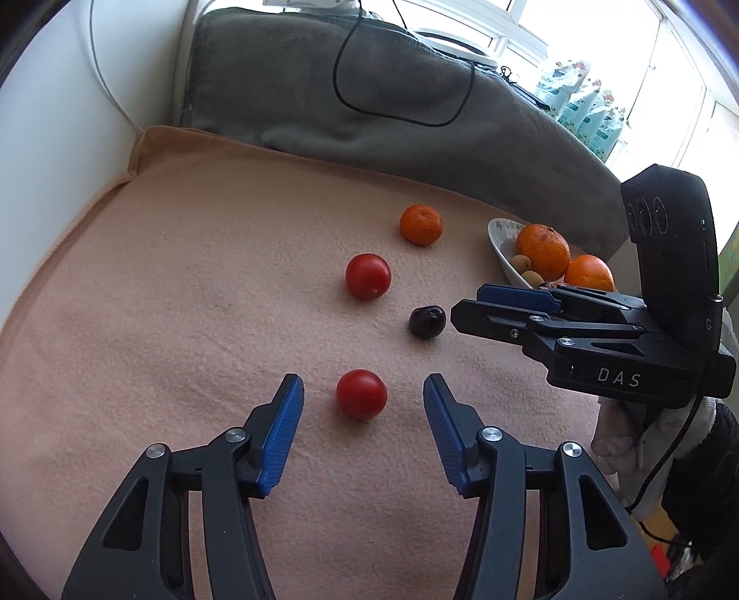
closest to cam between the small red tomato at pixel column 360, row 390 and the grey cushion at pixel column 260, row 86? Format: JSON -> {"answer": "small red tomato"}
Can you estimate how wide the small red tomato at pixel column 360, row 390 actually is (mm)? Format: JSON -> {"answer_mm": 24}
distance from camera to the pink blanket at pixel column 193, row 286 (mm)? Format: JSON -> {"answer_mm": 156}
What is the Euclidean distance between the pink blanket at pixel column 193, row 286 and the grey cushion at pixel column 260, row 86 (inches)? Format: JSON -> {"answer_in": 10.1}
